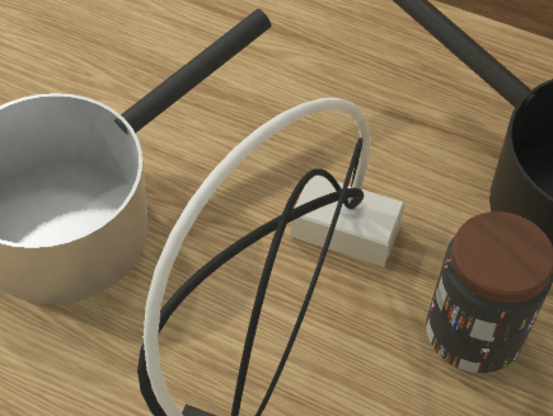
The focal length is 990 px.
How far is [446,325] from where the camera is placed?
80.9 cm

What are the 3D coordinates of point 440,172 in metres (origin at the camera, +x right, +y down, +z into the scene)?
(0.160, -0.035, 0.972)

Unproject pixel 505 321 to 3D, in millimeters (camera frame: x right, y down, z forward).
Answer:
(176, 87, 767)

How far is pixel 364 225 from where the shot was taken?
88.5 cm

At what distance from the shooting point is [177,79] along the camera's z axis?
893mm

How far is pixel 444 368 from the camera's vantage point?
2.776 feet

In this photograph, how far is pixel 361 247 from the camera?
89.1 centimetres

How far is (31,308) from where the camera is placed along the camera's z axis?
87.0 centimetres

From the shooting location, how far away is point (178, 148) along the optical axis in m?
0.983

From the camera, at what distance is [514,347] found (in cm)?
81.5

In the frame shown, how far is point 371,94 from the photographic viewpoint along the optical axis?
40.57 inches
